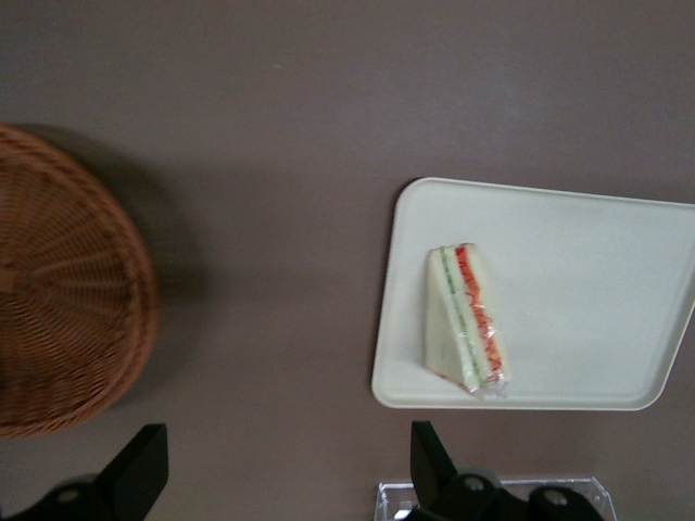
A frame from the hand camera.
### Depth estimate for the sandwich near <467, 321>, please.
A) 0.31 m
B) 0.43 m
C) 0.22 m
D) 0.61 m
B

### What distance separates point <325, 137> from the camera?
A) 0.40 m
B) 0.26 m
A

### Depth of point <384, 505> from the viewer?
A) 0.53 m
B) 1.84 m
C) 0.99 m
A

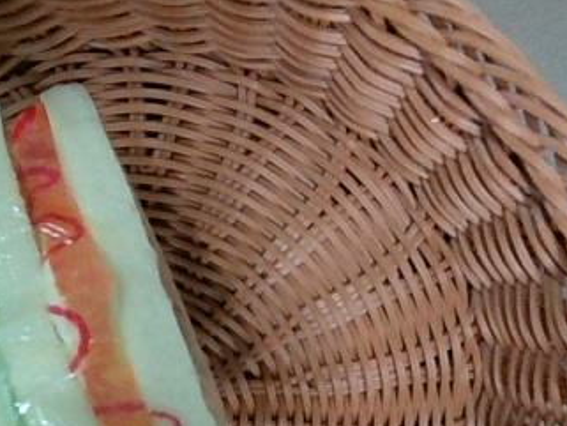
### Depth estimate for the wicker basket near <451, 299>, please.
A) 0.21 m
B) 0.37 m
C) 1.10 m
D) 0.63 m
A

### What distance separates the sandwich near <55, 421> from the camera?
A) 0.17 m
B) 0.12 m
B

### Depth of point <382, 177> from the viewer?
A) 0.21 m
B) 0.47 m
C) 0.31 m
D) 0.70 m
A

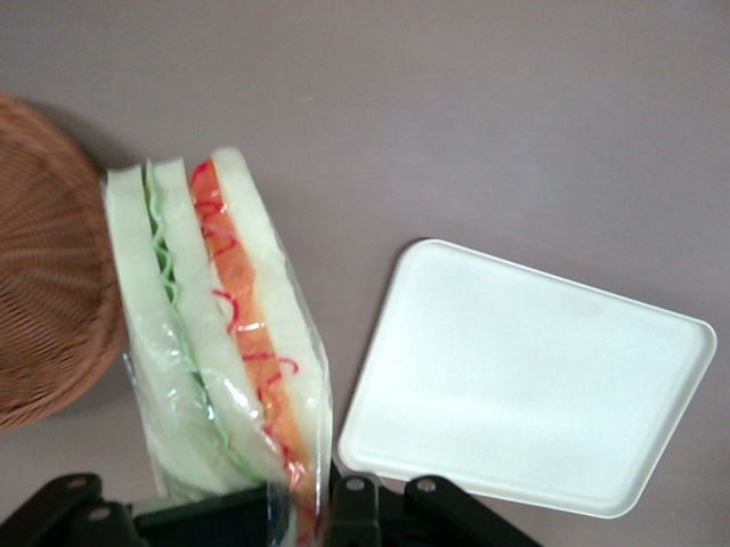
### Depth estimate for the reddish-brown wicker basket near <46, 285>, please.
A) 0.39 m
B) 0.21 m
A

### What distance separates the sandwich near <217, 342> from the camera?
A) 0.12 m
B) 0.19 m
A

### Depth of the cream tray near <524, 376> from the viewer?
A) 0.80 m
B) 0.48 m
B

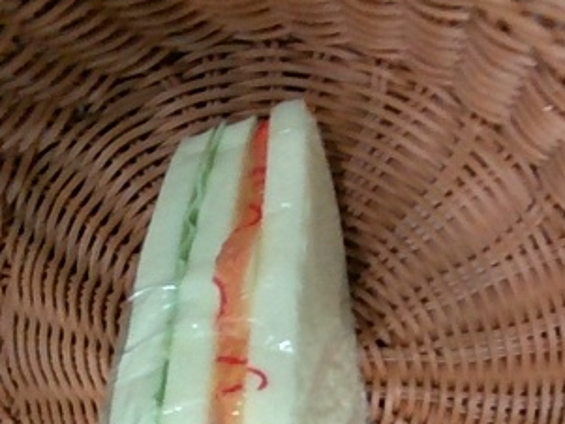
### Depth estimate for point <17, 349>, please.
A) 0.16 m
B) 0.28 m
B

### What distance separates point <318, 72> from the camera?
A) 0.24 m
B) 0.13 m
A

### Depth of the basket near <560, 293> from the viewer?
A) 0.34 m
B) 0.52 m
C) 0.15 m
D) 0.23 m
D

